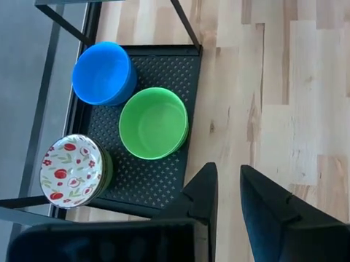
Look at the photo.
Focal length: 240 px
To be in line with the bright green bowl near column 154, row 124, the fingertips should slide 11.1 cm to the left.
Along the tool axis, the bright green bowl near column 154, row 124 sits beyond the tool tip by 31.2 cm.
